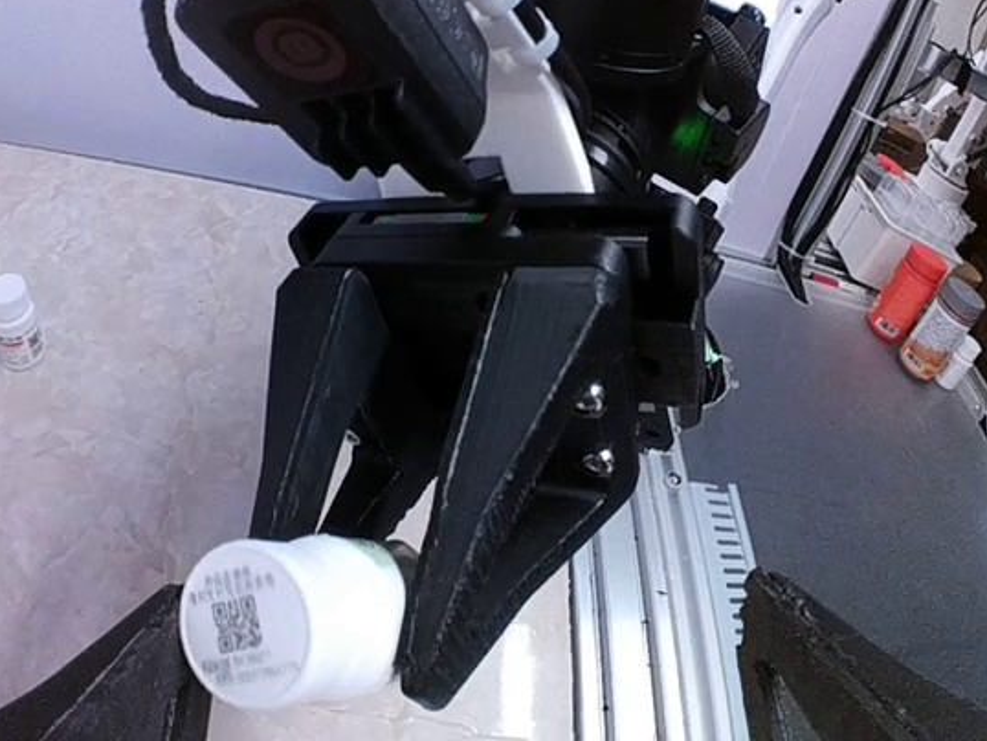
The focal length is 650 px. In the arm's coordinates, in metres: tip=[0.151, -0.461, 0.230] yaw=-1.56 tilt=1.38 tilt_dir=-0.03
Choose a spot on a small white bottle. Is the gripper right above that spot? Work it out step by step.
Small white bottle: pixel (11, 314)
Going straight down, the gripper lands at: (471, 623)
Gap right in the image ≈ -0.248 m
Gap up in the image ≈ 0.216 m
Image right, in the arm's axes = (cos(yaw), sin(yaw)) = (cos(-1.56), sin(-1.56)) = (0.011, -1.000)
Image up, in the arm's axes = (-sin(yaw), cos(yaw)) = (1.000, 0.011)
Move = gap right × image right + gap up × image up = -0.248 × (0.011, -1.000) + 0.216 × (1.000, 0.011) = (0.213, 0.250) m
Goal = tip + move = (0.151, -0.461) + (0.213, 0.250) = (0.364, -0.211) m
Distance to move = √(0.213² + 0.250²) = 0.328 m
Lined up (within 0.02 m)? 0.328 ≥ 0.02, so no
